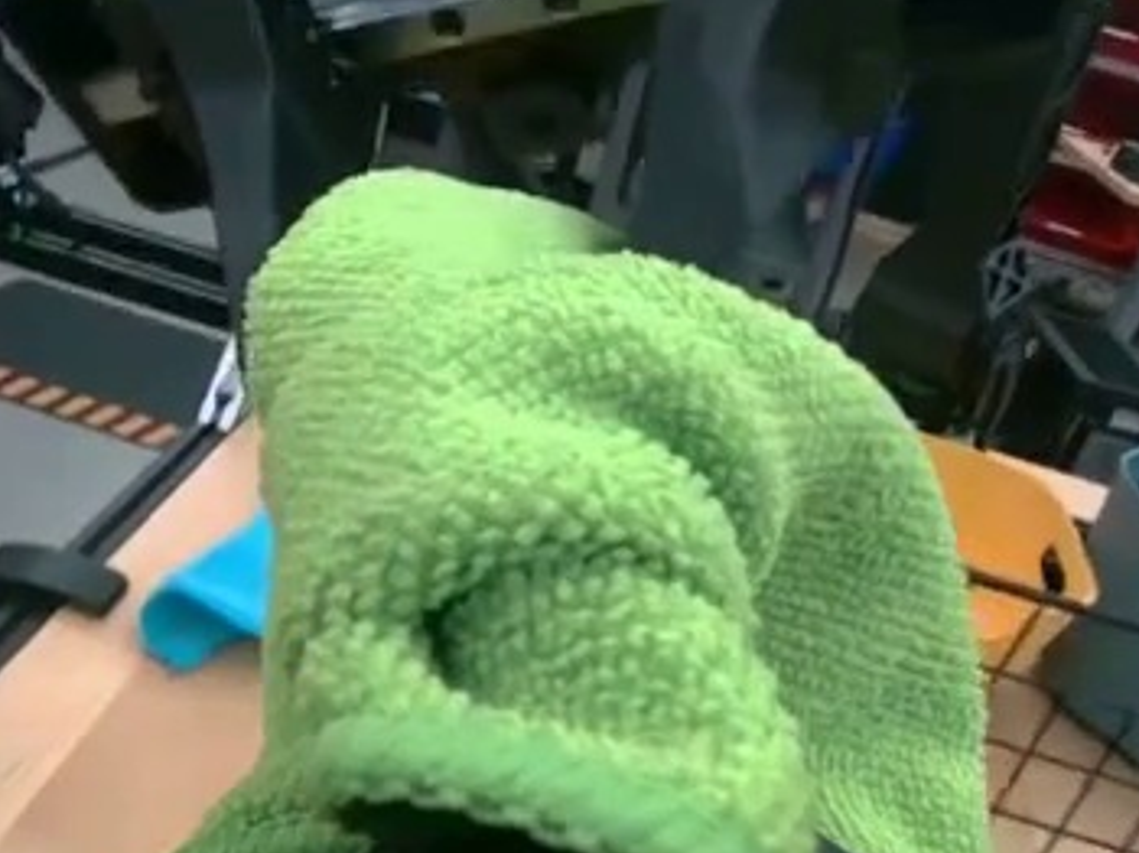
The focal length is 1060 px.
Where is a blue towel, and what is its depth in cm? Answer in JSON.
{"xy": [206, 610], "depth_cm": 42.9}
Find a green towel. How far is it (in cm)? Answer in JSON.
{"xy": [616, 649], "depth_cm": 7.0}
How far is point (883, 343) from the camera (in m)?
0.59
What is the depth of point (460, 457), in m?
0.07
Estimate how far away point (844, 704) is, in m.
0.11
